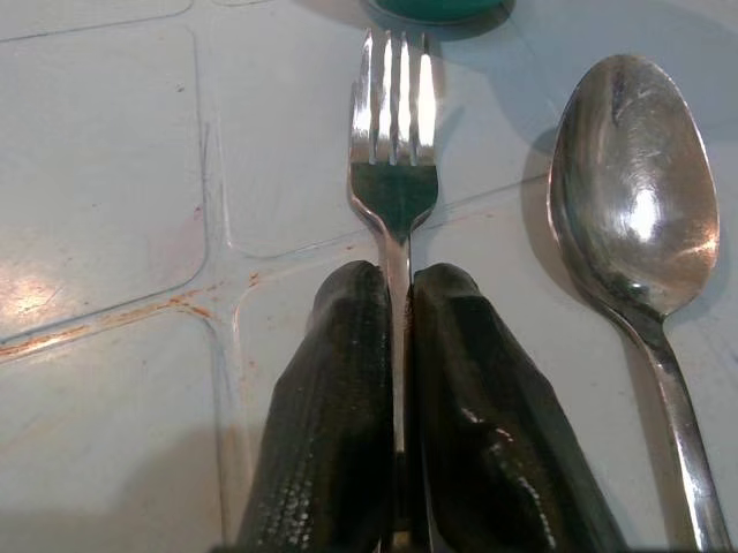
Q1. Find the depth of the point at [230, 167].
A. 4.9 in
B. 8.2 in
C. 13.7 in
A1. A.

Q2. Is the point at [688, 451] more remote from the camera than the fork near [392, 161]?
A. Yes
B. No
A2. B.

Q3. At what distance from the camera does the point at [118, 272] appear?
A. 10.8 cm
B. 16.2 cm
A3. A.

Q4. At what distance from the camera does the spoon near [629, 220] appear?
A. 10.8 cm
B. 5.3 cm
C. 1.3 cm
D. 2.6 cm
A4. A.

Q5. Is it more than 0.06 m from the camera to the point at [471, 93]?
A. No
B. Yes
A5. B.

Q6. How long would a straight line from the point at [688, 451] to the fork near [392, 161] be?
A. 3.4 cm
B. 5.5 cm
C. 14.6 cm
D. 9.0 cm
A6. D.

